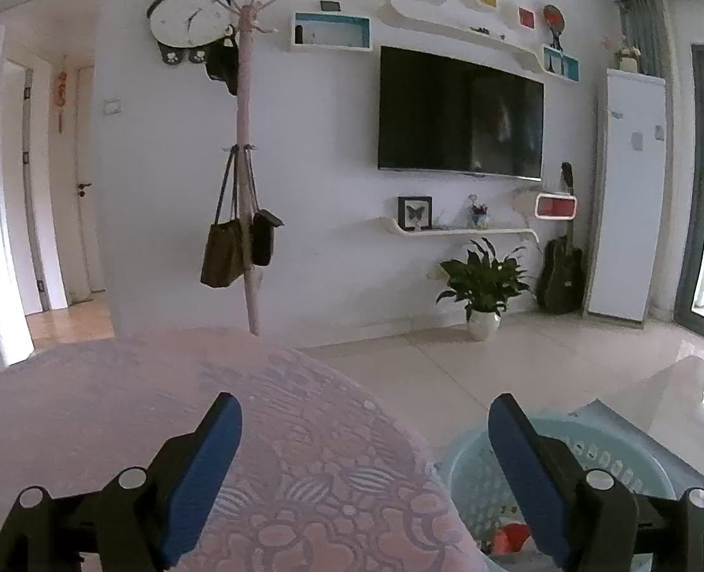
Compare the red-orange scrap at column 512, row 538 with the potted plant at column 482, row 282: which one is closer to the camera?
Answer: the red-orange scrap
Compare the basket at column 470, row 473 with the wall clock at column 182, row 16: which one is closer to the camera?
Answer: the basket
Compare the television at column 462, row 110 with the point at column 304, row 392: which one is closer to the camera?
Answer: the point at column 304, row 392
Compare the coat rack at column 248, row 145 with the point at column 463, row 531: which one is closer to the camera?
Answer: the point at column 463, row 531
